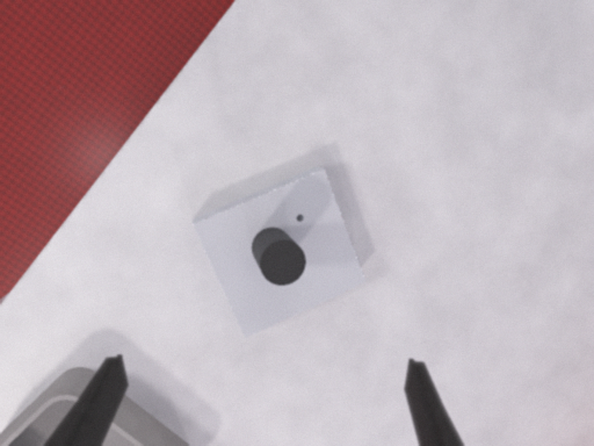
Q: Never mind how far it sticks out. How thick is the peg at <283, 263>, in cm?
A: 3.4 cm
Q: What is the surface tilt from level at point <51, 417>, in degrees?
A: 0 degrees
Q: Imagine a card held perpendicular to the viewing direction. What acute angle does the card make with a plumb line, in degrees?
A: 74 degrees
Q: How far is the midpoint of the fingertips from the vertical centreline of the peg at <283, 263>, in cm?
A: 5.0 cm
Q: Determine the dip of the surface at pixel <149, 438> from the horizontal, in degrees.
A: 90 degrees
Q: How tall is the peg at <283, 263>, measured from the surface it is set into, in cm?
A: 5.2 cm
